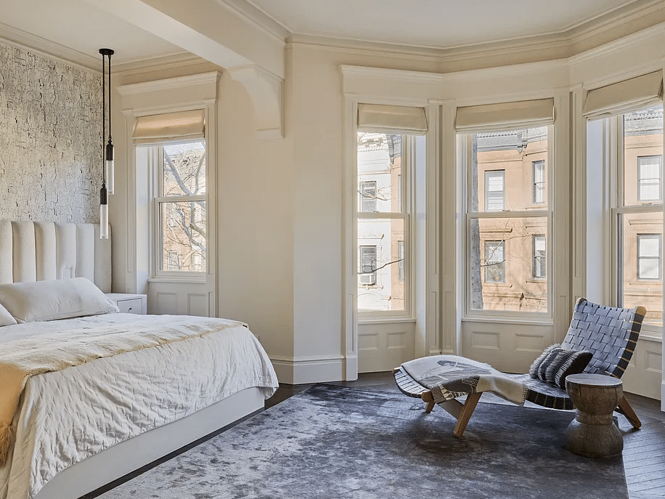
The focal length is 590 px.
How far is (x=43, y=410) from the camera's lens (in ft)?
8.39

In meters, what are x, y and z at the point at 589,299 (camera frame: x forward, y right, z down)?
(4.98, 2.12, 0.41)

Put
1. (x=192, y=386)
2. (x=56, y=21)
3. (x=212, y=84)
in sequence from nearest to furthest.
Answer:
1. (x=192, y=386)
2. (x=56, y=21)
3. (x=212, y=84)

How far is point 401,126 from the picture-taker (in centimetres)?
532

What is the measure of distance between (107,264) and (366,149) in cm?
269

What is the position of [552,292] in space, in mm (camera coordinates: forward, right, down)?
(5137, 1877, 366)

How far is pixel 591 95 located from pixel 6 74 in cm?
472

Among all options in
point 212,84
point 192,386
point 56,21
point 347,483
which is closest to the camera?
point 347,483

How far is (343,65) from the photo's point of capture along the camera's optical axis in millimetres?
5132

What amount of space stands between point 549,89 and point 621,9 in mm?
802

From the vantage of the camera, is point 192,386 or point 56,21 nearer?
point 192,386

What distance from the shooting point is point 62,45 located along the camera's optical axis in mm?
5004

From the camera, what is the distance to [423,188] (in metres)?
5.49

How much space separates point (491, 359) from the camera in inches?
213

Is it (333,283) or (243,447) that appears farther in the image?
(333,283)

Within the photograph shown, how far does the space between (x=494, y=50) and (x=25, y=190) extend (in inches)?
165

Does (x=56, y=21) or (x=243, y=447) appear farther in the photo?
(x=56, y=21)

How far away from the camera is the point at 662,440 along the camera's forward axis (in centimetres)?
366

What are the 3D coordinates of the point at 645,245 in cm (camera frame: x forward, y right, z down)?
(474, 245, -3)

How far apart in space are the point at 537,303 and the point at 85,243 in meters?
4.07

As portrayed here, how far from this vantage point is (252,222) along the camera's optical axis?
5.17 meters

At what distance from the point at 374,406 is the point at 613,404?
163 centimetres

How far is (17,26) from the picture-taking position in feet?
14.9
